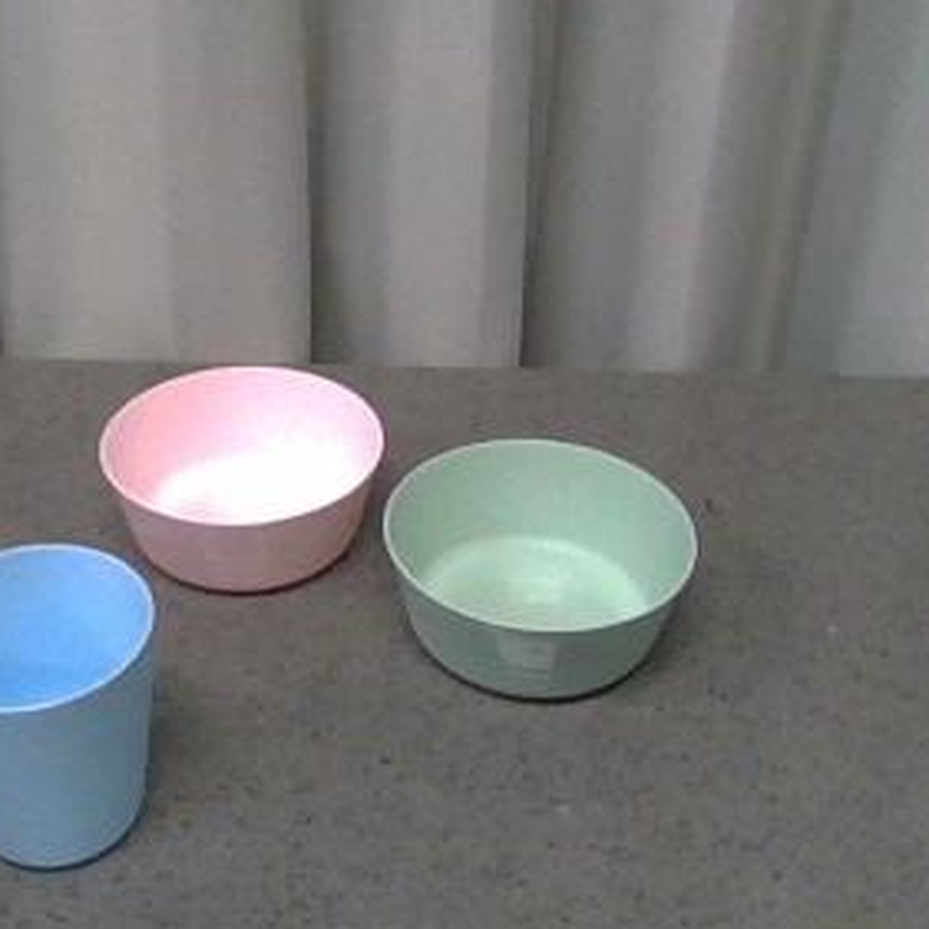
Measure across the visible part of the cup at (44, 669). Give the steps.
True size ≈ 10.1 cm
Edge pixels: (6, 552), (103, 851)
Size in the image = √((103 − 6)² + (851 − 552)²) = 314 px
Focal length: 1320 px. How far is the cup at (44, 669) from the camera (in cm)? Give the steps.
Distance from the camera = focal length × true size ÷ size in the image = 1320 × 10.1 ÷ 314 = 42.5 cm
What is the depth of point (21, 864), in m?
0.421
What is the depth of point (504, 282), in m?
0.687
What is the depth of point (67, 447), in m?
0.637
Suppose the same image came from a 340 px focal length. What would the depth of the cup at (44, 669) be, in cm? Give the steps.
Distance from the camera = focal length × true size ÷ size in the image = 340 × 10.1 ÷ 314 = 10.9 cm
